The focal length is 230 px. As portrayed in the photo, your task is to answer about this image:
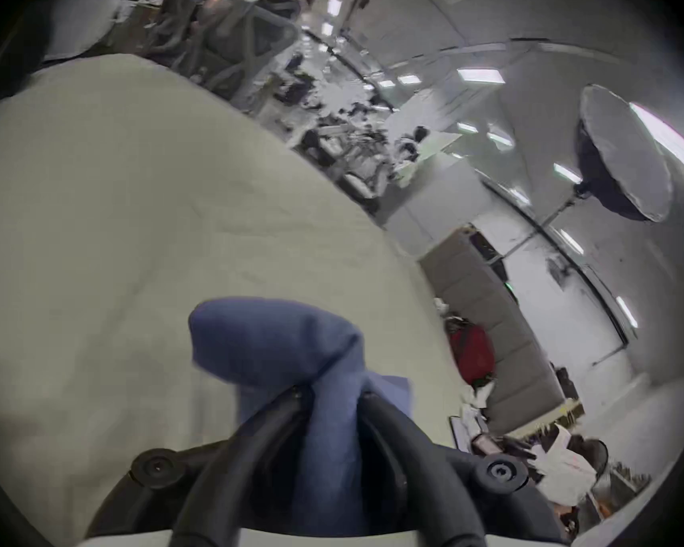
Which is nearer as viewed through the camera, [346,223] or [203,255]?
[203,255]

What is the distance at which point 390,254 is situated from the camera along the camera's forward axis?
3.260 ft

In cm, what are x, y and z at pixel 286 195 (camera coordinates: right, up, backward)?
(-14.3, 20.5, -56.0)

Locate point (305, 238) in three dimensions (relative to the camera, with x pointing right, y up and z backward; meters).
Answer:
(-0.081, 0.077, -0.492)

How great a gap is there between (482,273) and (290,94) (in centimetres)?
696.2

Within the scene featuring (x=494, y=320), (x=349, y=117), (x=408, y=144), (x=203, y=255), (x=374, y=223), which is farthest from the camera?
(x=349, y=117)

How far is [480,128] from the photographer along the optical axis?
205.89 inches

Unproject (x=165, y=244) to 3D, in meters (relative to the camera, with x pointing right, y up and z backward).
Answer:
(-0.209, 0.037, -0.216)

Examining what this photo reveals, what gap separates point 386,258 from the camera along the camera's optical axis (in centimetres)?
90.9

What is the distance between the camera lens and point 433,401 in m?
0.495

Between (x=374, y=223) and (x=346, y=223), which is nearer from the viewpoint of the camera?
(x=346, y=223)

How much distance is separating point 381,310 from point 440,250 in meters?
0.928

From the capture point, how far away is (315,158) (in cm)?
345.1

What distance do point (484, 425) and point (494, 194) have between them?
28.025 ft

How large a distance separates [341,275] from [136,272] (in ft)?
1.337

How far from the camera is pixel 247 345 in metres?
0.094

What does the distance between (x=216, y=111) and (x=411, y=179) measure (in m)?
3.454

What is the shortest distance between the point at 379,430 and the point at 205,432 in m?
0.172

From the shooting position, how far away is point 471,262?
1.124m

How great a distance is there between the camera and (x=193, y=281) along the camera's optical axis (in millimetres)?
224

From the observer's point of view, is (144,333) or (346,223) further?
(346,223)

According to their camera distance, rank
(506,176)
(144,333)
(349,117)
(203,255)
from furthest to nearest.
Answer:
1. (506,176)
2. (349,117)
3. (203,255)
4. (144,333)

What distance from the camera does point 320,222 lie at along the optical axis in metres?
0.619
